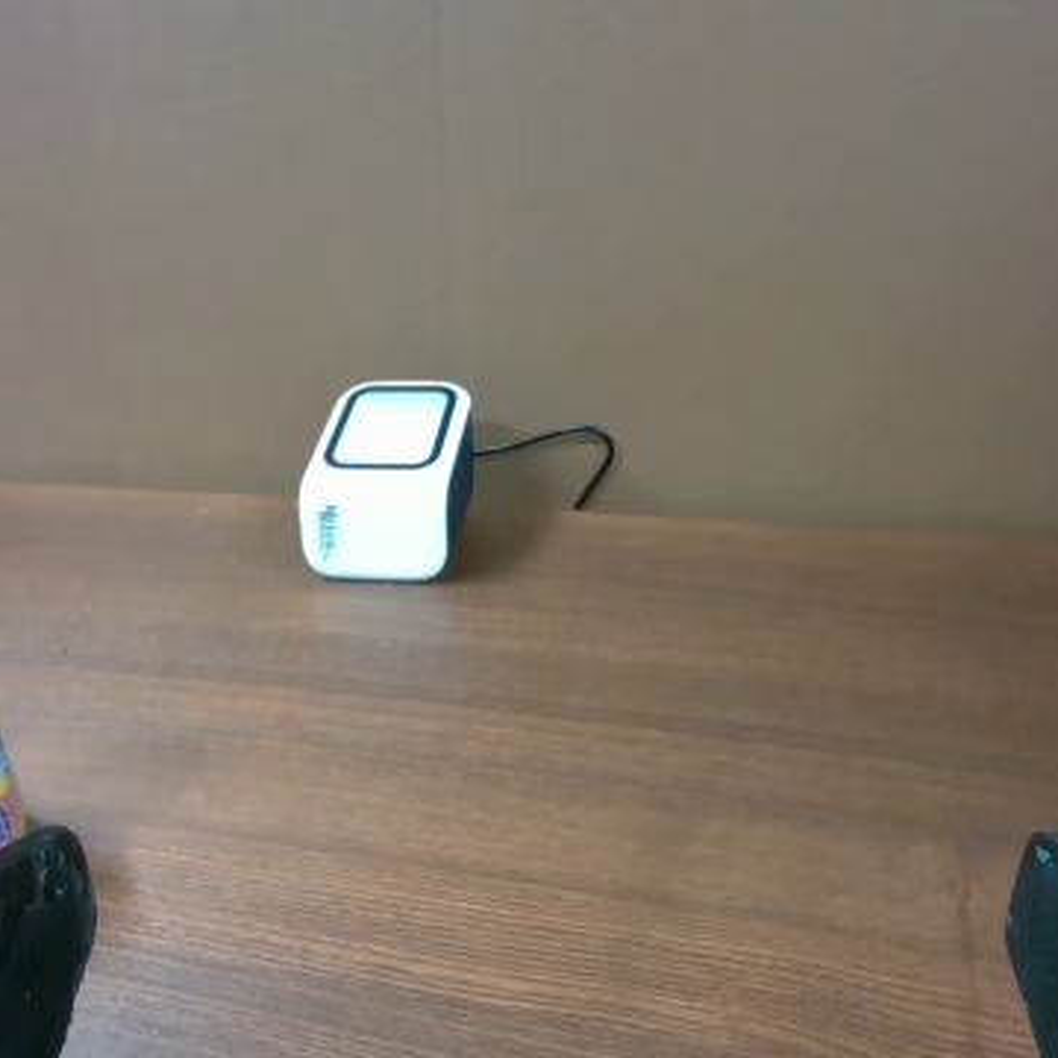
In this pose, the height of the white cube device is 8.8 cm.
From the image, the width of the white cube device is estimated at 10.0 cm.
